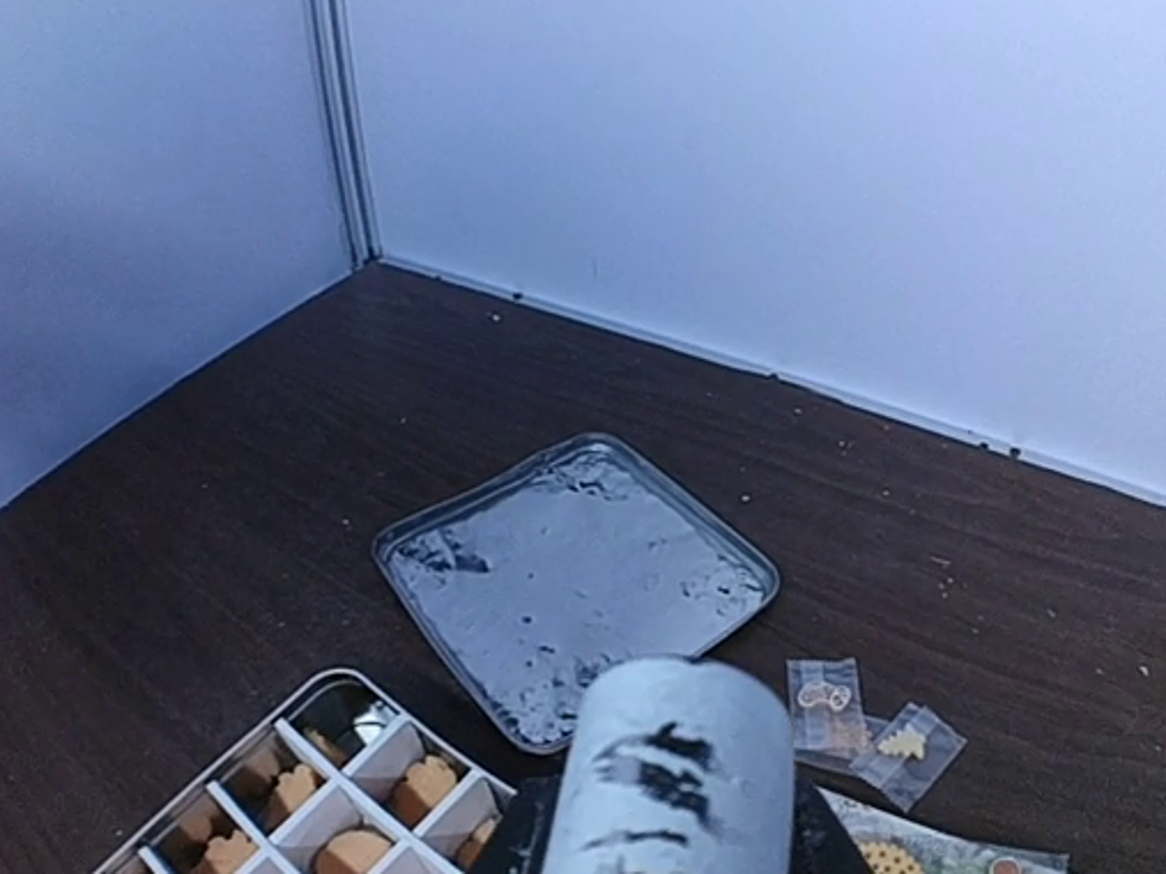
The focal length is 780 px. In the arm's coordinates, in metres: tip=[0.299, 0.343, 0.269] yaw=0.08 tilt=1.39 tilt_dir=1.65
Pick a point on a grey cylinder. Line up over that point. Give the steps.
Grey cylinder: at (670, 838)
Where the gripper would land: (670, 812)
Error right in the image: about 0.000 m
Error up in the image: about -0.016 m
Image right, in the arm's axes = (cos(yaw), sin(yaw)) = (cos(0.08), sin(0.08)) = (0.997, 0.080)
Image up, in the arm's axes = (-sin(yaw), cos(yaw)) = (-0.080, 0.997)
Move = error right * image right + error up * image up = 0.000 * (0.997, 0.080) + (-0.016) * (-0.080, 0.997) = (0.001, -0.016) m
Target = tip + move = (0.299, 0.343) + (0.001, -0.016) = (0.300, 0.327) m
Length of the move = sqrt(0.001^2 + (-0.016)^2) = 0.016 m
Lined up before the move (within 0.02 m)? 0.016 < 0.02, so yes
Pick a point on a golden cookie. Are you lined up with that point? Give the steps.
Golden cookie: at (904, 870)
Where the gripper would land: (670, 812)
Error right in the image: about 0.100 m
Error up in the image: about 0.073 m, ignoring height (the point only appears below the landing spot because of the viewpoint)
Image right, in the arm's axes = (cos(yaw), sin(yaw)) = (cos(0.08), sin(0.08)) = (0.997, 0.080)
Image up, in the arm's axes = (-sin(yaw), cos(yaw)) = (-0.080, 0.997)
Move = error right * image right + error up * image up = 0.100 * (0.997, 0.080) + 0.073 * (-0.080, 0.997) = (0.094, 0.081) m
Target = tip + move = (0.299, 0.343) + (0.094, 0.081) = (0.393, 0.424) m
Length of the move = sqrt(0.094^2 + 0.081^2) = 0.124 m
Lined up (within 0.02 m)? 0.124 >= 0.02, so no
